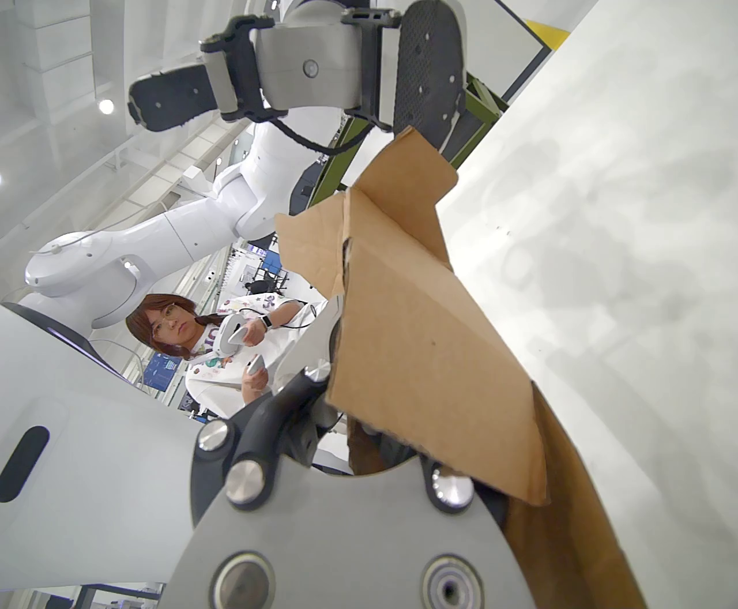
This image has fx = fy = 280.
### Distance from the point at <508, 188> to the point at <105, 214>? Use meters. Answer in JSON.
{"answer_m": 6.388}

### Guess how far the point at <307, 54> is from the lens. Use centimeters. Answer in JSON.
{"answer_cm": 13.9}

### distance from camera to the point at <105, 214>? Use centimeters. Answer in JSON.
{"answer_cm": 458.2}

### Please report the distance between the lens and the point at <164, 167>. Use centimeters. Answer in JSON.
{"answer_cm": 524.0}

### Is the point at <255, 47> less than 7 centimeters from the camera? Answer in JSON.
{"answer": false}

